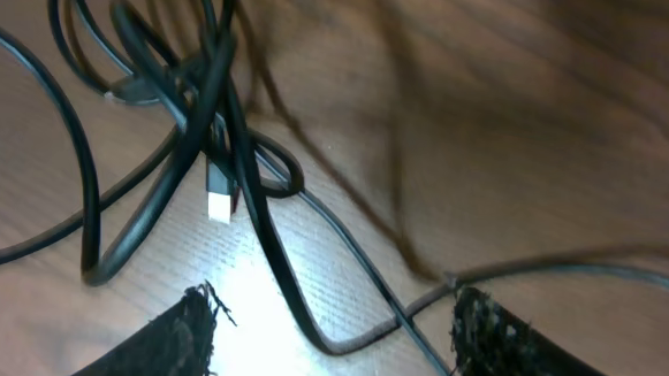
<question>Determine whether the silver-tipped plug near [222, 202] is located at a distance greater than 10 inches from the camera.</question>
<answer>Nope</answer>
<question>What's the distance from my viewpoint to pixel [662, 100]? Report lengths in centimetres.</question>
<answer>15.9 centimetres</answer>
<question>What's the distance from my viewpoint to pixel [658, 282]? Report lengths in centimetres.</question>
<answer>16.5 centimetres</answer>
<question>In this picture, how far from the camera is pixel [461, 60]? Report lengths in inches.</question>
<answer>6.6 inches</answer>
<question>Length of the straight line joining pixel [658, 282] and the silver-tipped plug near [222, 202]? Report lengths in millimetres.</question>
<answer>202 millimetres</answer>
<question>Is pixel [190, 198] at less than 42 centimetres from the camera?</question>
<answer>Yep</answer>
